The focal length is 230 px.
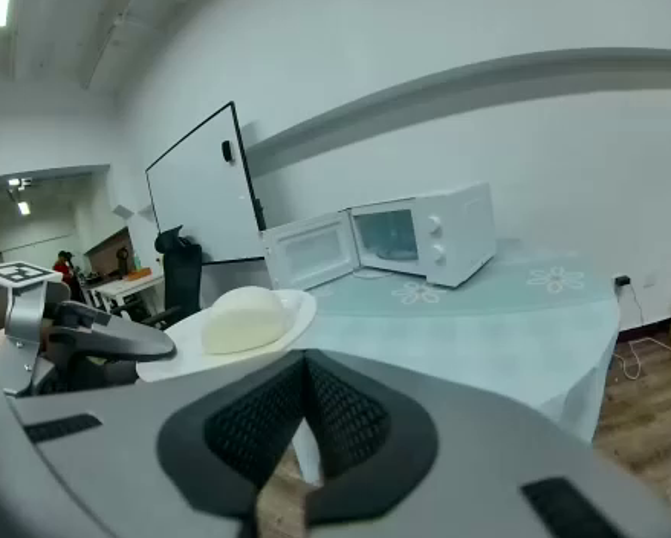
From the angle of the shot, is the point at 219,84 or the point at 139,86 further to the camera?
the point at 139,86

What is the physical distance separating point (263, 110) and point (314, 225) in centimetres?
85.6

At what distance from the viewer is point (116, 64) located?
1.260m

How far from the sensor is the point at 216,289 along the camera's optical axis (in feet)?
6.608

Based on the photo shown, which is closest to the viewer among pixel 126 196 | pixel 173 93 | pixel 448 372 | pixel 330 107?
pixel 448 372

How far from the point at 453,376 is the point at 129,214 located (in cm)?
335.0

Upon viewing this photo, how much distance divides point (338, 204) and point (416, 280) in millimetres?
718

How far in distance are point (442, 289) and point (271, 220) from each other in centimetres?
119.8

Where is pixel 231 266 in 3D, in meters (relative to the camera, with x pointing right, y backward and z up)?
(-0.870, -1.826, 0.003)

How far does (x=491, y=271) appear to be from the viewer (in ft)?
2.178

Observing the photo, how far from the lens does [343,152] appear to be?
3.852 feet

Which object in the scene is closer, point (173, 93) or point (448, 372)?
point (448, 372)

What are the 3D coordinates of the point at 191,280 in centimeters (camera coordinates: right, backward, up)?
(-95.6, -138.1, -10.2)

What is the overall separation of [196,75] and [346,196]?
151.3 centimetres

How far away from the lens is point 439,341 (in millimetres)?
448

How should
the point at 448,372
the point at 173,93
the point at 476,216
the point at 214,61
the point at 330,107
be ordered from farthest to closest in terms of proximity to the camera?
the point at 173,93
the point at 214,61
the point at 330,107
the point at 476,216
the point at 448,372

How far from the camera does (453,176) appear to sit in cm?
102.2

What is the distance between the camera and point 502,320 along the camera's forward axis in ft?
1.458

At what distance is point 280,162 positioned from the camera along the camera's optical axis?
4.372ft

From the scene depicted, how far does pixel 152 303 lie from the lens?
2.471 m

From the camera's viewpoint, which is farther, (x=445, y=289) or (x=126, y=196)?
(x=126, y=196)

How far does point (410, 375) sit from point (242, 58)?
68.60 inches

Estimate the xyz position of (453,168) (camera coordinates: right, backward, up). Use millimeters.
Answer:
(583, -1009, 463)
